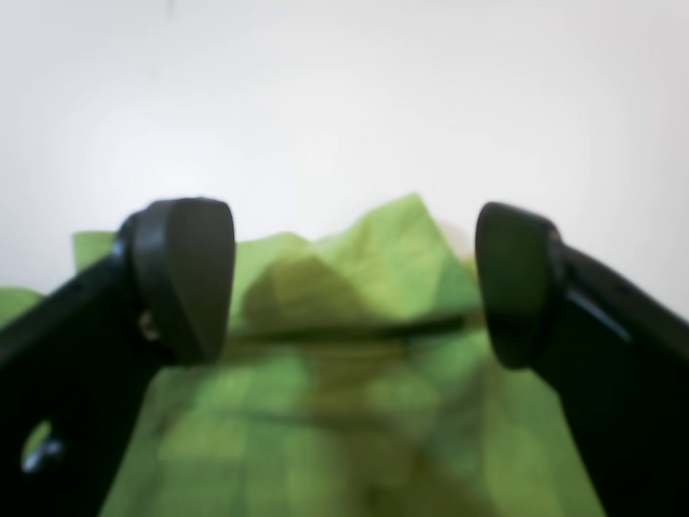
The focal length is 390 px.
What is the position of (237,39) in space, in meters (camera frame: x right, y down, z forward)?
(-0.048, -0.099, 0.178)

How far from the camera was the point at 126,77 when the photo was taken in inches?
7.12

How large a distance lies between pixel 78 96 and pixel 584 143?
0.723ft

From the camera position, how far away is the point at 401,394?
119 millimetres

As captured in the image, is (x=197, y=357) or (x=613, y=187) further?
(x=613, y=187)

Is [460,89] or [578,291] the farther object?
[460,89]

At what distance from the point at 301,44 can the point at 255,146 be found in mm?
51

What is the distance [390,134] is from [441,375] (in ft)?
0.319

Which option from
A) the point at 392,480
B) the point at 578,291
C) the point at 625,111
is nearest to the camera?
the point at 578,291

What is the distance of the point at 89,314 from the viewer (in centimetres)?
6.5

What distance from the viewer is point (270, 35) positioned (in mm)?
177

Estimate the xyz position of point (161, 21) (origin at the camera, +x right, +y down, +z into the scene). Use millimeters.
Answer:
(-85, -110, 184)

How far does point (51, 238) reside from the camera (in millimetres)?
171

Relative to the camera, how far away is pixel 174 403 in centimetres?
12.5

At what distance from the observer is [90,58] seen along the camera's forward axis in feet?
0.607

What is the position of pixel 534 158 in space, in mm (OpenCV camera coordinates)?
(75, -40, 154)

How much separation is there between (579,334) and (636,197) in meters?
0.114

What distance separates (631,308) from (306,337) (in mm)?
90

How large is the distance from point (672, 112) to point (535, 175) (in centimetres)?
6.0

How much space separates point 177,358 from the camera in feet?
0.261

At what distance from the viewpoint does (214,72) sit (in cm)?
17.6

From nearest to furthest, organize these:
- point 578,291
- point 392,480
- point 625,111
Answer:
1. point 578,291
2. point 392,480
3. point 625,111
